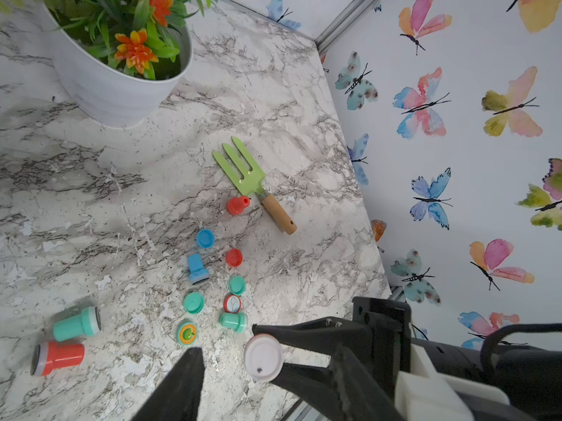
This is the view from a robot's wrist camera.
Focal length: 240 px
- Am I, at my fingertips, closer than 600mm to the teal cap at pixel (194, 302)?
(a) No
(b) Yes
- (b) Yes
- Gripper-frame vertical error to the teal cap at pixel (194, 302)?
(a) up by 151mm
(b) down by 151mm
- (b) down by 151mm
